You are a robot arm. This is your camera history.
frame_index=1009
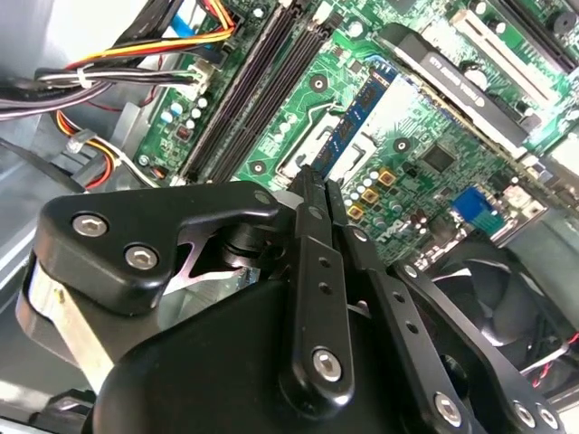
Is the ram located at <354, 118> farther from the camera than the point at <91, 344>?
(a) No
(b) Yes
b
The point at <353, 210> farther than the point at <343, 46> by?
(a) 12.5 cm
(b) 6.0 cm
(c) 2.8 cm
b
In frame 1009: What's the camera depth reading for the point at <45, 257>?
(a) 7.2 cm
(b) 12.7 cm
a
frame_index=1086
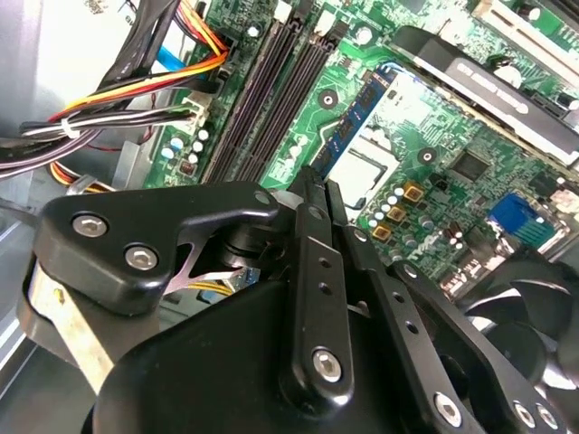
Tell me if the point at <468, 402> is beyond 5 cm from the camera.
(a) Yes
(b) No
a
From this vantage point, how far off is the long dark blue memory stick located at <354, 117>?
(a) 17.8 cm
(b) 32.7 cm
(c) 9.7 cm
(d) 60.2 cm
a
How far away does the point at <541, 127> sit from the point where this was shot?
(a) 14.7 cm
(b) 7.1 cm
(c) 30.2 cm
a
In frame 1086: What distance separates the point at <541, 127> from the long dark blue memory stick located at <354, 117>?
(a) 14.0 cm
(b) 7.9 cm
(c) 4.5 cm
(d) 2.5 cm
b
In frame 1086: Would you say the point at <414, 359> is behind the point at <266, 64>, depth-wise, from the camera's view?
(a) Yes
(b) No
b
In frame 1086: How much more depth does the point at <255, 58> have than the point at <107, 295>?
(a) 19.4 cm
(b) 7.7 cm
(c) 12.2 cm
c
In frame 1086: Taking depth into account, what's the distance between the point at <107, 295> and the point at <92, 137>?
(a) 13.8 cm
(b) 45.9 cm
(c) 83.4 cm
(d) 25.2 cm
a
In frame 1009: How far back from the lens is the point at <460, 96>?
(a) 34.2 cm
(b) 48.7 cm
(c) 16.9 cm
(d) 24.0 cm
c
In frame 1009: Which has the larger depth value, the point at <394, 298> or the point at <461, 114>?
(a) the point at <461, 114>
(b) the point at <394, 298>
a
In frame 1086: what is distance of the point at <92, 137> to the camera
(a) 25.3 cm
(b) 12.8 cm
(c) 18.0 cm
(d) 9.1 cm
c
